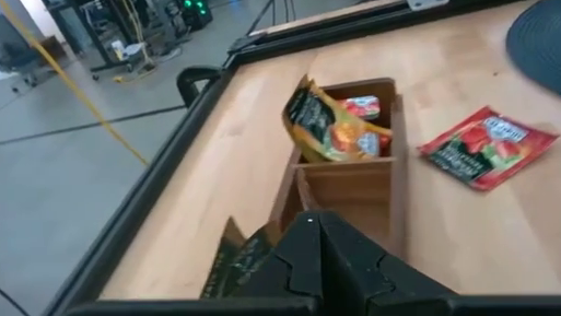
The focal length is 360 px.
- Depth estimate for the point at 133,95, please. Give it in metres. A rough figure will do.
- around 3.28 metres
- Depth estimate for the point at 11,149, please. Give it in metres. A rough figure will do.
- around 3.13 metres
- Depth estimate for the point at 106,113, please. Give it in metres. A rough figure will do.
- around 3.15 metres
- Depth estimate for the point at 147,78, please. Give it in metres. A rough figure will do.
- around 3.61 metres
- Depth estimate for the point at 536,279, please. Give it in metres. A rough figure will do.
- around 0.19 metres
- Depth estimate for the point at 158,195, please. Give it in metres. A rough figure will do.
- around 0.35 metres
